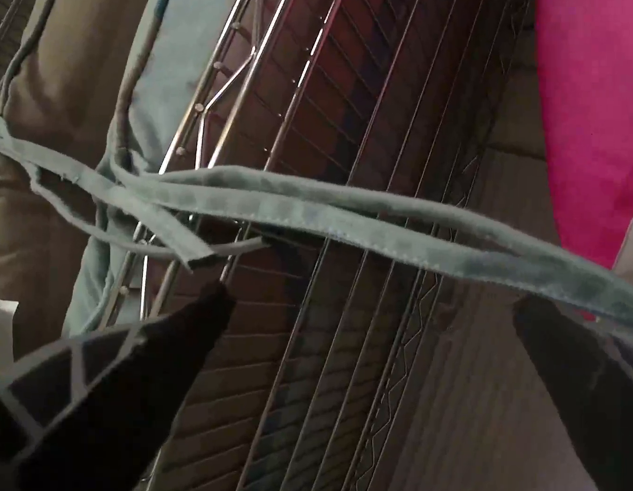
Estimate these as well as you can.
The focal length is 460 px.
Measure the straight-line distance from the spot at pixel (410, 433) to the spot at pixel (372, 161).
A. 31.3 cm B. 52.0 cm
B
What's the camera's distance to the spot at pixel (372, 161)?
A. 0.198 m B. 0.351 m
B
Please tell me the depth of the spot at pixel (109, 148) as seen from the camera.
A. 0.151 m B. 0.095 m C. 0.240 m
C
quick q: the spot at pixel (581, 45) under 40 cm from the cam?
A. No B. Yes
B
